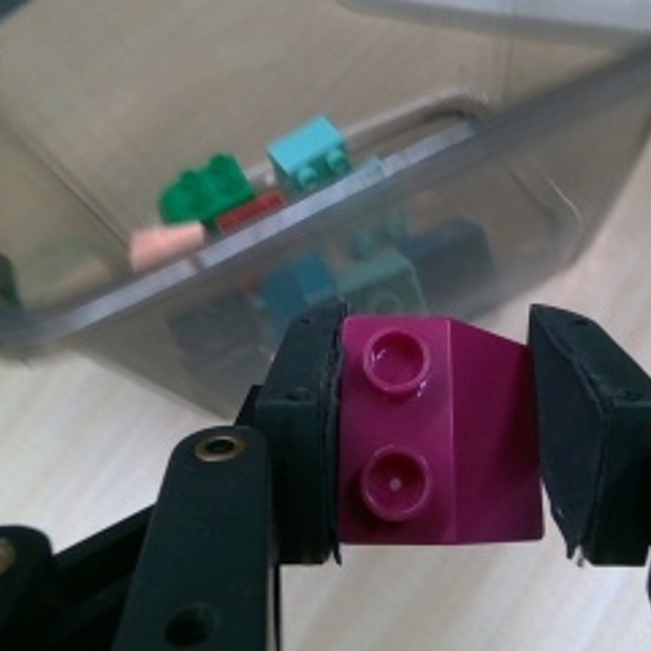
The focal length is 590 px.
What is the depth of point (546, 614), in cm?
20.6
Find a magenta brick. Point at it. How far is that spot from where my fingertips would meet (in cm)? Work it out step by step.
Where the fingertips would meet: pixel (440, 364), depth ~ 11.4 cm
Magenta brick: pixel (440, 486), depth ~ 8.7 cm
Ahead = object depth - fingertip depth = 8.7 - 11.4 = -2.7 cm
Right of the fingertips ~ -0.2 cm
Down from the fingertips ~ 1.6 cm
Total distance = sqrt(ahead**2 + right**2 + down**2) = sqrt((-2.7)**2 + (-0.2)**2 + 1.6**2) = 3.1 cm
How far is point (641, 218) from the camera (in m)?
0.275
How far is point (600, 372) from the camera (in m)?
0.082
